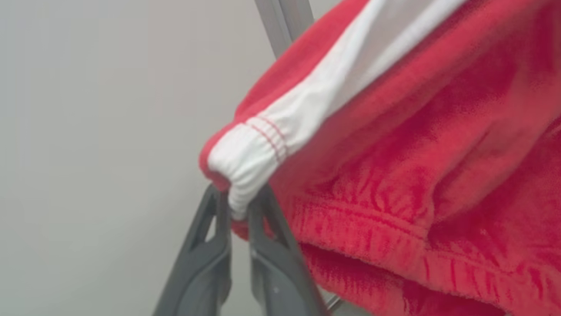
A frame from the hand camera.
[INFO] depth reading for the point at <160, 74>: 37.8 cm
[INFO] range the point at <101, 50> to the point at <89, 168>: 11.7 cm
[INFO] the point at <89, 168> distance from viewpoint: 36.1 cm
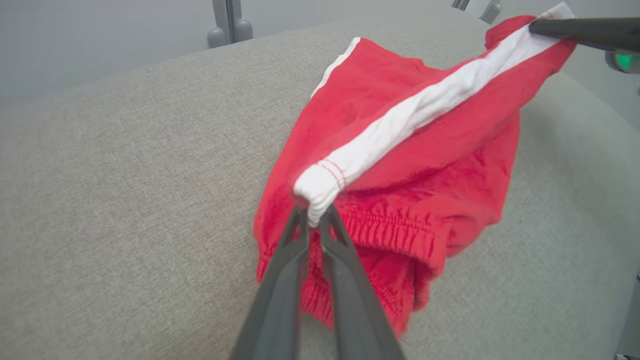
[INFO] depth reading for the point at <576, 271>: 20.5 cm
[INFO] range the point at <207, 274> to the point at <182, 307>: 2.0 cm
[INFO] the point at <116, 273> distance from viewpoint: 13.2 cm
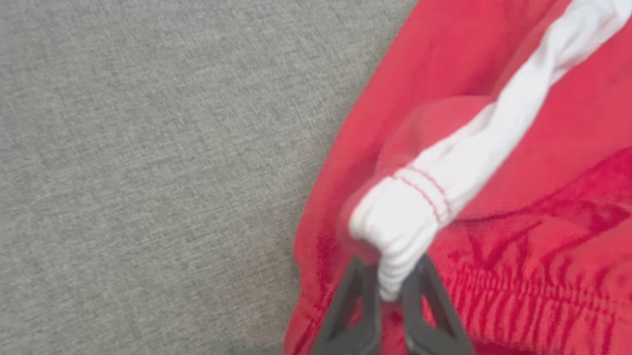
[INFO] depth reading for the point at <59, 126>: 15.3 cm
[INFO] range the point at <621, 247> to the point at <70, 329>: 14.1 cm
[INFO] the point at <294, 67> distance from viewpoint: 17.8 cm
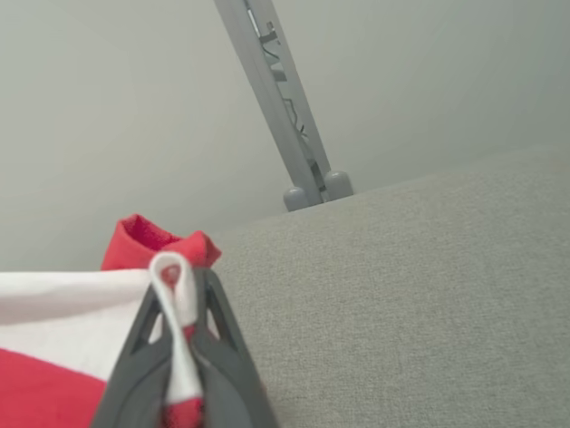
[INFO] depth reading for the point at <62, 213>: 83.3 cm
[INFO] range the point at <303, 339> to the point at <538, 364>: 13.6 cm
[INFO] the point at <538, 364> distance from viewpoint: 26.9 cm
